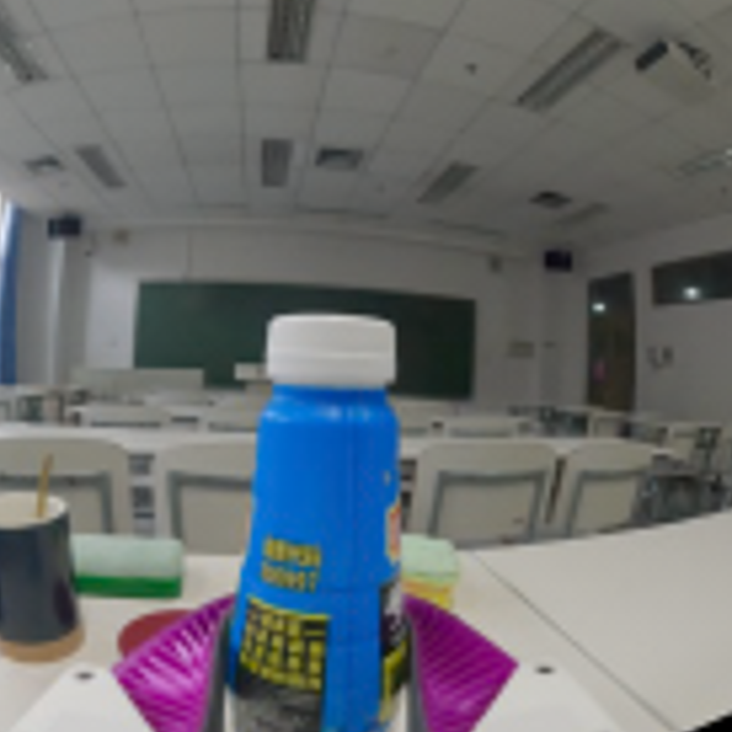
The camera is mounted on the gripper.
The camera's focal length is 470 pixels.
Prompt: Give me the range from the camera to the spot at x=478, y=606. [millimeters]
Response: Roughly 349 mm from the viewpoint.

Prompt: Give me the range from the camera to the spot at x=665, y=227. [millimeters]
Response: Roughly 4577 mm from the viewpoint.

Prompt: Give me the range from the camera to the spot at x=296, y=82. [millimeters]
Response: Roughly 2858 mm from the viewpoint.

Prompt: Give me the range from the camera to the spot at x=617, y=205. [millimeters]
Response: Roughly 4383 mm from the viewpoint.

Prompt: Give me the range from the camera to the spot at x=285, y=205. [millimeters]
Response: Roughly 5429 mm from the viewpoint.

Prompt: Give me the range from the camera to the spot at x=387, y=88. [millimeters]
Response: Roughly 2916 mm from the viewpoint.

